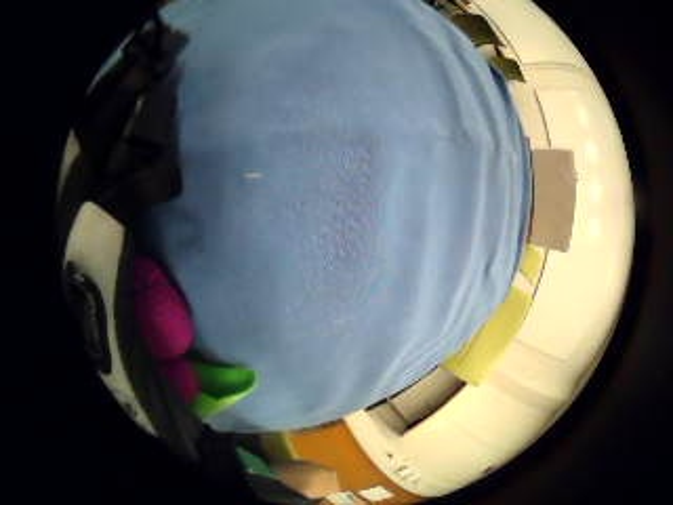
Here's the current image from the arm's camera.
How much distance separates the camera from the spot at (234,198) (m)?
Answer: about 0.042 m
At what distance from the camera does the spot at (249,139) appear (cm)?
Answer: about 3.8 cm
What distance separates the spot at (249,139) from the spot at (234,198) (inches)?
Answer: about 0.7 in
